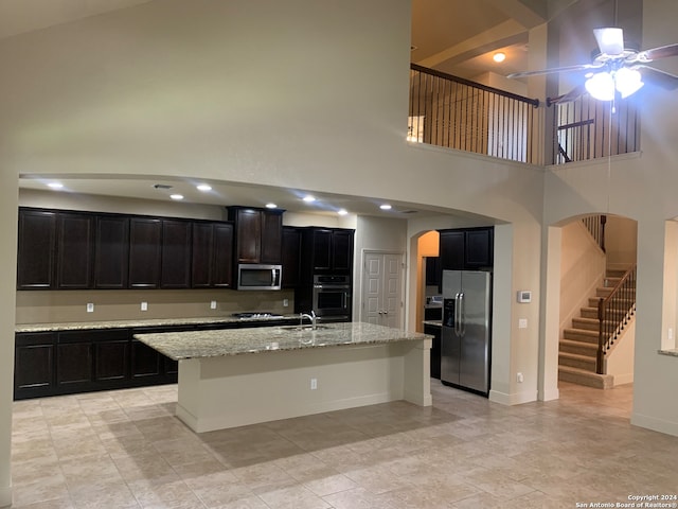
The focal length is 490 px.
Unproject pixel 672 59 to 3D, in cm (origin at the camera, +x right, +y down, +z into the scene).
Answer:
(374, -218, 550)

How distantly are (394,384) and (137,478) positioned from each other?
137 inches

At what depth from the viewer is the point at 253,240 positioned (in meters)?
7.96

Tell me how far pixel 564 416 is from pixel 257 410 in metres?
3.76

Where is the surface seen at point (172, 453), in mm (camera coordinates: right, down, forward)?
(-1549, 1845, 4551)

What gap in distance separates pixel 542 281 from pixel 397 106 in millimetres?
3272

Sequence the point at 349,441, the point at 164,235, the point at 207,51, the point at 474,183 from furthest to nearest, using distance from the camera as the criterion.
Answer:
the point at 164,235 > the point at 474,183 > the point at 349,441 > the point at 207,51

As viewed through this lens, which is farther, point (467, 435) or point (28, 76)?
point (467, 435)

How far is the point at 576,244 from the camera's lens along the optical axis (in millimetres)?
9094

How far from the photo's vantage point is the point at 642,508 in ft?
12.2

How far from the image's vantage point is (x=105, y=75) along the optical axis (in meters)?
3.78

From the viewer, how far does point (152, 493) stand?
3766 mm

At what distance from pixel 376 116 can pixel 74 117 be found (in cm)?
295

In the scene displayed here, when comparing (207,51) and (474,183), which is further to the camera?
(474,183)

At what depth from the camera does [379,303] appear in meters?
9.23

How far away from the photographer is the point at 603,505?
3729 millimetres

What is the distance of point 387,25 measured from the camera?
543cm

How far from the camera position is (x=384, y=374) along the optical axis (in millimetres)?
6457

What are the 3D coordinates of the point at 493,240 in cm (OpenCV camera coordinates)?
(219, -20, 696)

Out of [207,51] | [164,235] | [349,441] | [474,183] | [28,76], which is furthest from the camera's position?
[164,235]

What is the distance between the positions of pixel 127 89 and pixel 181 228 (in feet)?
12.5

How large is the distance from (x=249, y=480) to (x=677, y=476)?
12.2 feet

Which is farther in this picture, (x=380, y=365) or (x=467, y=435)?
(x=380, y=365)
